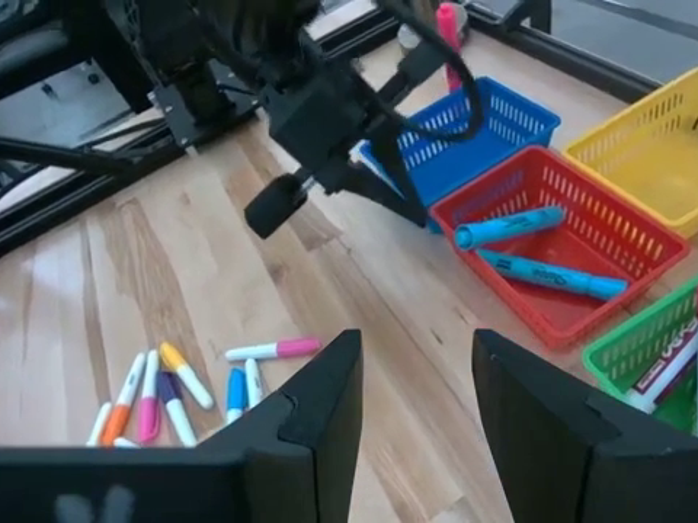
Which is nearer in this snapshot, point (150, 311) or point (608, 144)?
point (608, 144)

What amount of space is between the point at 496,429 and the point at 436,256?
0.340 m

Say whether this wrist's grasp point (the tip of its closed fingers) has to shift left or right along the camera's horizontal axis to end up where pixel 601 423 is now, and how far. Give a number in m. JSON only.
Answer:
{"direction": "right", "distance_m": 0.018}

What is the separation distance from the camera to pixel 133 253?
0.558 meters

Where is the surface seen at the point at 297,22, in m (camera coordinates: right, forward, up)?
(-0.031, 0.287, 0.145)

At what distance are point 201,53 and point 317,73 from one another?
37.1cm

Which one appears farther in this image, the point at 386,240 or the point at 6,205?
the point at 6,205

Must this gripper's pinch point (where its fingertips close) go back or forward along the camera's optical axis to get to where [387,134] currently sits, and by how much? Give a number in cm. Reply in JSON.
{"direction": "forward", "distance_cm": 21.1}

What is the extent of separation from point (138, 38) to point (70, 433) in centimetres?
41.6

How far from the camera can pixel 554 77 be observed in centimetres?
52.6

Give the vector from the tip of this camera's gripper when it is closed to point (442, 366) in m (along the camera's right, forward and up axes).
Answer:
(0.056, 0.249, -0.062)

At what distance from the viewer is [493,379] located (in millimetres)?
89

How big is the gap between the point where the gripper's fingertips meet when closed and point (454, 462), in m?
0.242

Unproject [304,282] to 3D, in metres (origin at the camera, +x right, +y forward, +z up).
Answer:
(-0.042, 0.451, -0.020)

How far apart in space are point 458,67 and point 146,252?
0.411 m

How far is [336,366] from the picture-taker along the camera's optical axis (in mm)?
84

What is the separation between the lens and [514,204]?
16.35 inches

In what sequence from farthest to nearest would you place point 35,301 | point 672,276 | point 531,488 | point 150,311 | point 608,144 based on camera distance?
point 35,301 → point 150,311 → point 608,144 → point 672,276 → point 531,488

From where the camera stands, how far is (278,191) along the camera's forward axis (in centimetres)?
33.6

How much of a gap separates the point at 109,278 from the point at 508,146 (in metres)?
0.457

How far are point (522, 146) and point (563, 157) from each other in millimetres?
35

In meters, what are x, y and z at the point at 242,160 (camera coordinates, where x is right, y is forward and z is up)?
(-0.136, 0.608, 0.129)

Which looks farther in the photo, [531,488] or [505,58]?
[505,58]

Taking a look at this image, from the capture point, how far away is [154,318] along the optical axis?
481mm

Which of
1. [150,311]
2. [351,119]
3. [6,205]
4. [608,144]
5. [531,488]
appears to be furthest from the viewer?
[6,205]

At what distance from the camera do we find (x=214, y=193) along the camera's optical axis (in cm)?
58.1

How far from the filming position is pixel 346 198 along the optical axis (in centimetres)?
50.6
